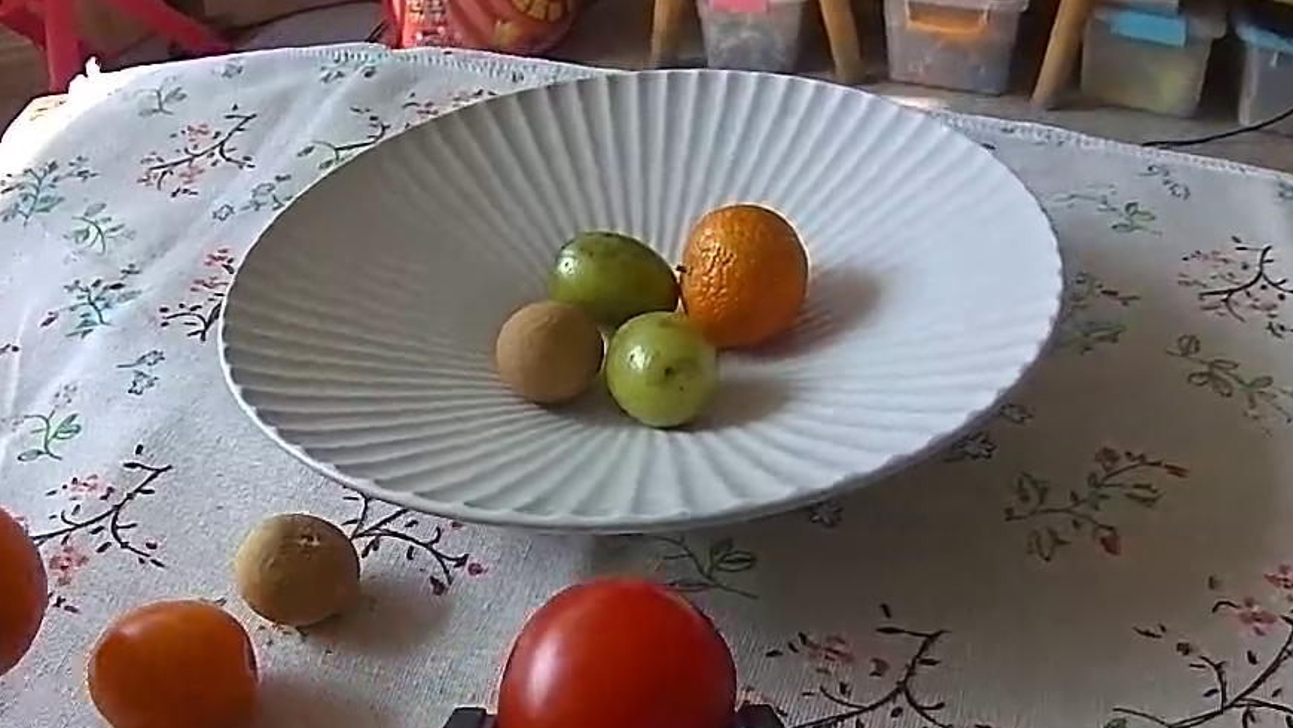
1. With respect to the brown fruit at (301, 576), where is the red tomato at (615, 710) in depth from the camera: closer or farther?
closer
2. Reply with right or left: which side of the green fruit at (664, 368) is the plate at (366, 314) on in the image?
left
3. If someone dragged the red tomato at (615, 710) to the plate at (366, 314), would that drag bring the object closer to the camera or farther from it?
farther
4. From the viewpoint of the camera, is the red tomato at (615, 710) to the right or left of the brown fruit at (301, 576)?
right
5. With respect to the camera, is the green fruit at (664, 368) moved farther or closer when it's brought to the red tomato at (615, 710)?
closer
